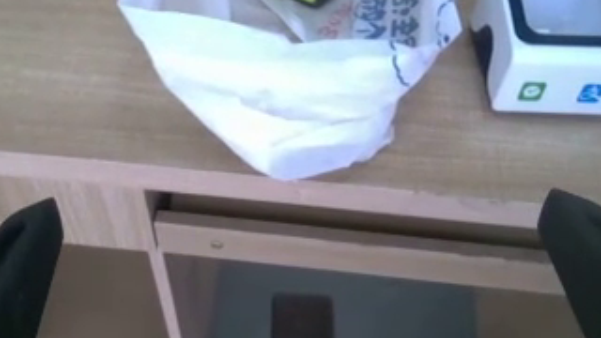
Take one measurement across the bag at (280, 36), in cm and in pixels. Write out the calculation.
True span ≈ 22.3 cm
Opposite edges: (138, 36), (455, 36)
Span in the image = 455 - 138 = 317 px
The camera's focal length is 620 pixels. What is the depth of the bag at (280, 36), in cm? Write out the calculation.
Depth = focal length × true span / span in the image = 620 × 22.3 / 317 = 43.6 cm
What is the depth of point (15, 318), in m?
0.11
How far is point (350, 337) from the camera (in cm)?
115.0
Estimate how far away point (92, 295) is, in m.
1.05
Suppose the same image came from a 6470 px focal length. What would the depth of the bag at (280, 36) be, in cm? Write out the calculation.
Depth = focal length × true span / span in the image = 6470 × 22.3 / 317 = 455.1 cm
